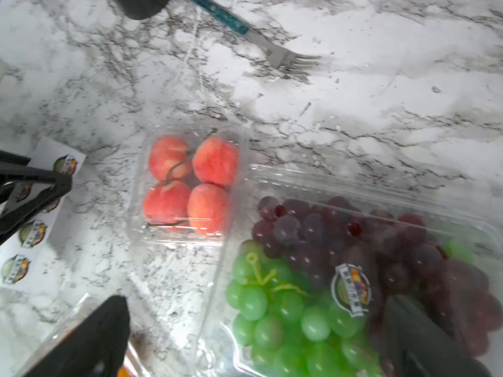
can u tell if the round label is left or right of gripper
Answer:
Right.
